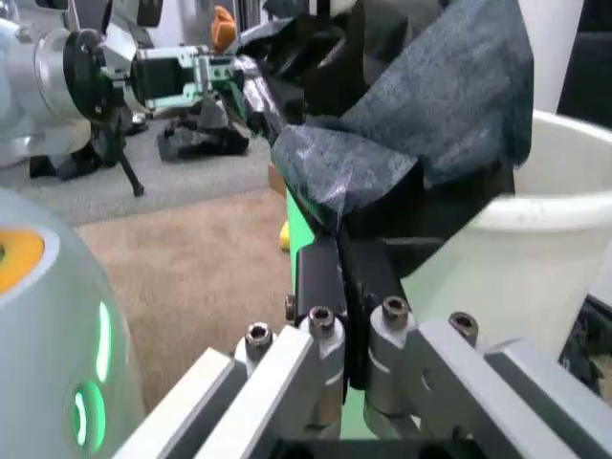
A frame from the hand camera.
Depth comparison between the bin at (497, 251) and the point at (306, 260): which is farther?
the bin at (497, 251)
